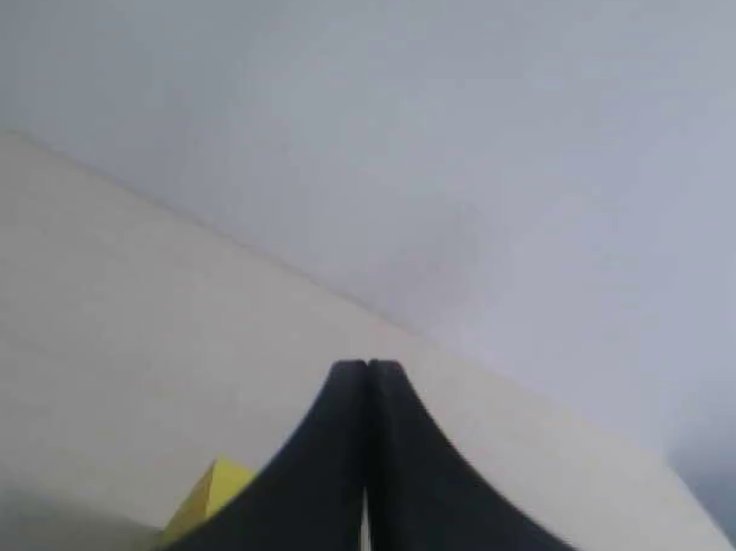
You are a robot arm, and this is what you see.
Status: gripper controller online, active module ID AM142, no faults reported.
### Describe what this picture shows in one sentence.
A blurry close-up shows a dark gripper in front of a yellow block, with a plain pale surface and a bluish-grey area behind.

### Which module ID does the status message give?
The active module ID is AM142.

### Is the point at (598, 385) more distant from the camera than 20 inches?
Yes

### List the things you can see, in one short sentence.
I can see a yellow block, dark gripper fingers, a plain pale surface and a greyish background.

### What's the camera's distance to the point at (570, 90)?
26.4 inches

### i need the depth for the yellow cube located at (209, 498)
11.9 inches

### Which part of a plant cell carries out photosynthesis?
The chloroplast

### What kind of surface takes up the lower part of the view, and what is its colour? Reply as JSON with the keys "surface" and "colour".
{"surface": "plain flat surface", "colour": "beige"}

